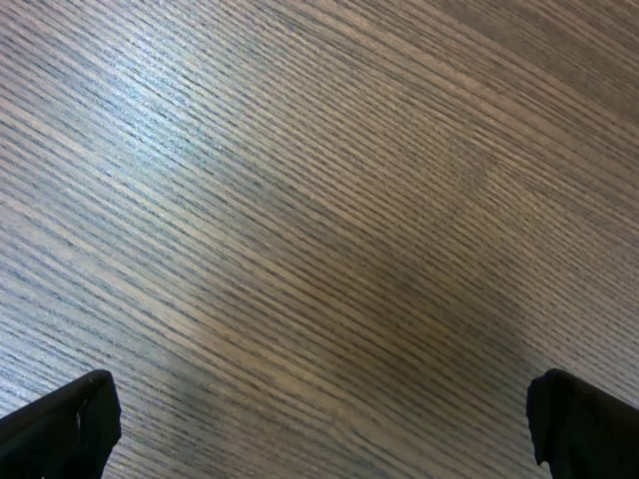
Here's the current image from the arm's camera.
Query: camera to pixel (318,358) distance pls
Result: Approx. 13 cm.
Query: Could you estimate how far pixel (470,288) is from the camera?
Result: Approx. 14 cm.
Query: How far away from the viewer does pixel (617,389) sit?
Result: Approx. 14 cm.
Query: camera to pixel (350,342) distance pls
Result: Approx. 13 cm.
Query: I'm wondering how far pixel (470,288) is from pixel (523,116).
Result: Approx. 6 cm.
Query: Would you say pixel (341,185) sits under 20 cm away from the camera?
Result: Yes.
